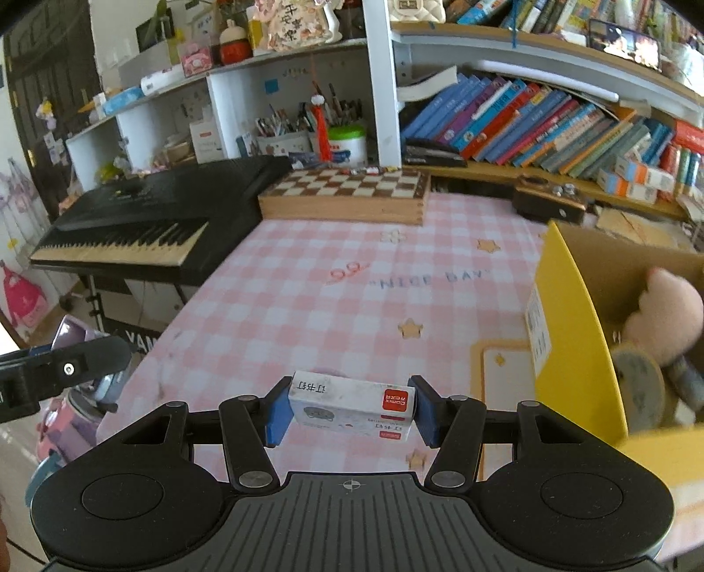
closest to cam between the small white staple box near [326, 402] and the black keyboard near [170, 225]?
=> The small white staple box, by the look of it.
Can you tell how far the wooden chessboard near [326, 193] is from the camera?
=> It's about 51.4cm away.
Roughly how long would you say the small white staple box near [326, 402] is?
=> Around 4.7cm, longest side.
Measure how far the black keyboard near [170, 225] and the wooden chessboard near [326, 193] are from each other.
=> Somewhere around 33.0cm.
